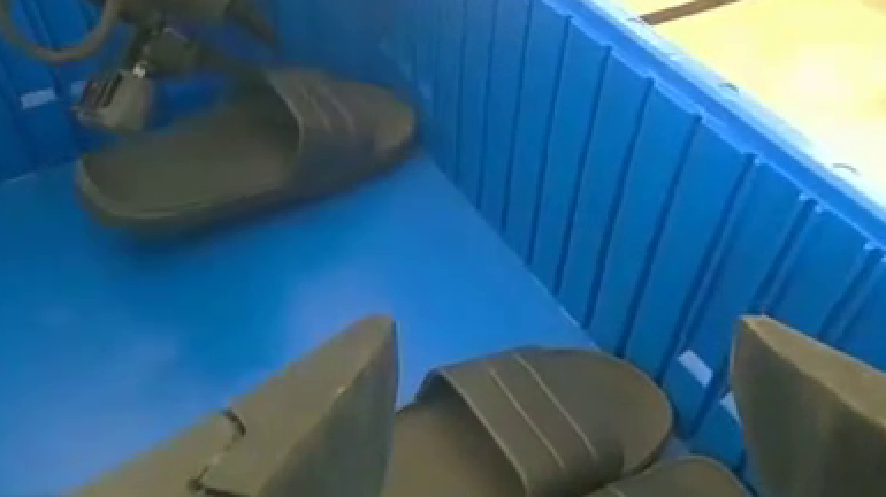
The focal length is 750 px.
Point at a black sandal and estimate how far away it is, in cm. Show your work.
Pixel: (254, 148)
Edge pixels: (82, 189), (409, 102)
Size in pixels = √((409 − 82)² + (189 − 102)²) = 338 px
Physical size ≈ 23.6 cm
Distance = focal length × physical size ÷ size in pixels = 750 × 23.6 ÷ 338 = 52.4 cm
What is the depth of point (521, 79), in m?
0.429
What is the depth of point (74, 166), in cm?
55.5
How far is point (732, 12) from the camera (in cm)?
264.9
